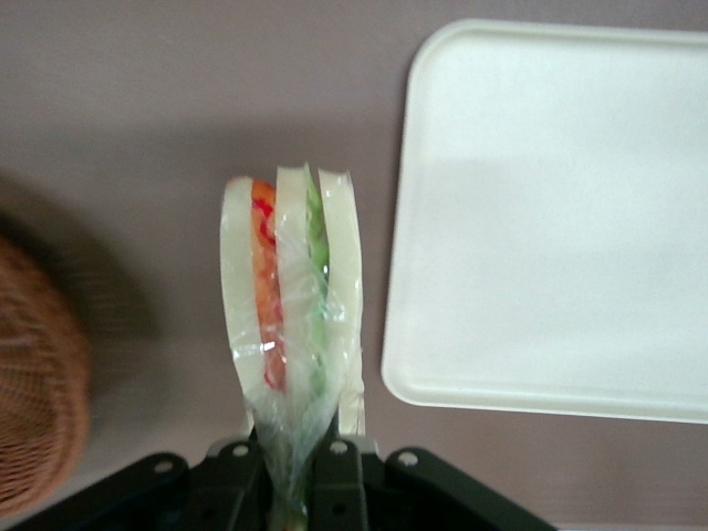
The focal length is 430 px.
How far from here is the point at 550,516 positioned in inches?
15.89

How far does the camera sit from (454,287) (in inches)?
12.40

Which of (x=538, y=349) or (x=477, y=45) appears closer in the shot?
(x=477, y=45)

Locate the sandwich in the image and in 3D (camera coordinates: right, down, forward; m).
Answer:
(290, 299), at (-0.023, 0.010, 0.149)

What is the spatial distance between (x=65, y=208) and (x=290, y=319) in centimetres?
24.8

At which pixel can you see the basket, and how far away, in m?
(34, 387), 0.338 m

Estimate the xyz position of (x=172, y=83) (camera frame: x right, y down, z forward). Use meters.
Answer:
(-0.117, -0.118, 0.269)

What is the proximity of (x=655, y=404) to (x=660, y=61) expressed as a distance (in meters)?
0.261

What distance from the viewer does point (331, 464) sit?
0.354 feet

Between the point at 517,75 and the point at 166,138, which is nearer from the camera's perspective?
the point at 517,75

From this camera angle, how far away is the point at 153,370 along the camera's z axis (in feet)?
1.156

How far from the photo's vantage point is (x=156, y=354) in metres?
0.347

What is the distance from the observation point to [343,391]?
144 mm

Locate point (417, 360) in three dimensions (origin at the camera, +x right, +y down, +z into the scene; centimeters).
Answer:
(4.8, 7.0, 33.9)

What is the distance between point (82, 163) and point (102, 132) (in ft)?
0.090

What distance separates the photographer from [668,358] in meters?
0.333

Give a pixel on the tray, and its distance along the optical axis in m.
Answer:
(553,221), 0.294 m

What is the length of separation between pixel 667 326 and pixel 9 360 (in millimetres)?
508

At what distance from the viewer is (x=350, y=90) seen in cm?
26.8

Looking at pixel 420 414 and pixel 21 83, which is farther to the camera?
pixel 420 414
